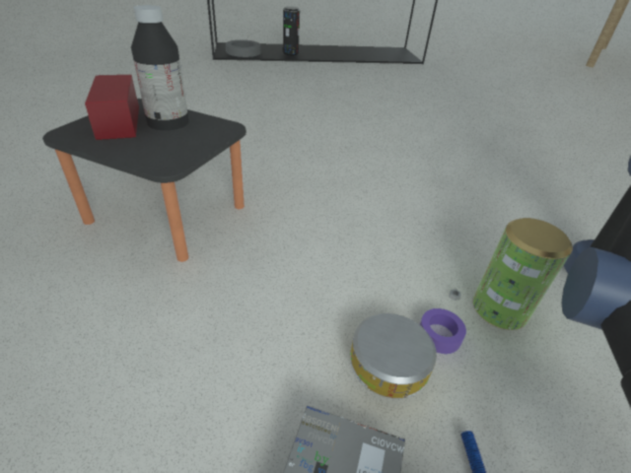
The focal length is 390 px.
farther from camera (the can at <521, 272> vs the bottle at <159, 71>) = the bottle
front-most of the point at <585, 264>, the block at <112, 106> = the point at <585, 264>
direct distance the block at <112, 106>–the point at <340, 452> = 448mm
